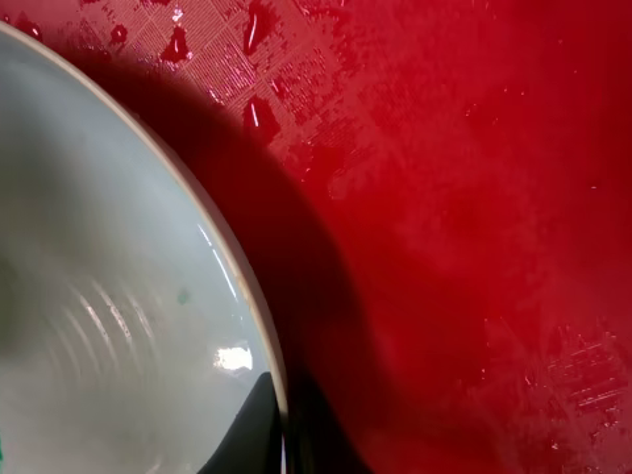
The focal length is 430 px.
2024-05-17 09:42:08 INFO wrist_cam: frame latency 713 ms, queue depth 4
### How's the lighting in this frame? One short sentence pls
It's uneven, with a bright glare spot on the pale glossy surface and dark shadow beside its rim.

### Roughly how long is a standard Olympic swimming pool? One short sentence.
An Olympic swimming pool is 50 metres long.

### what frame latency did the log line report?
713 ms

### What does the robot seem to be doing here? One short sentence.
It seems to be gripping or letting go of a pale dish by its rim.

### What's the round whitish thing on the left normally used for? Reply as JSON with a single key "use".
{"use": "holding or serving food"}

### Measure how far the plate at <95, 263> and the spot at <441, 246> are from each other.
The real-world distance between the plate at <95, 263> and the spot at <441, 246> is approximately 3.2 inches.

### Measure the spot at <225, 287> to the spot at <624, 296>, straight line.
Taking depth into account, the spot at <225, 287> and the spot at <624, 296> are 3.0 inches apart.

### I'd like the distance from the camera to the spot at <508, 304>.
Measured from the camera, the spot at <508, 304> is 3.2 inches away.

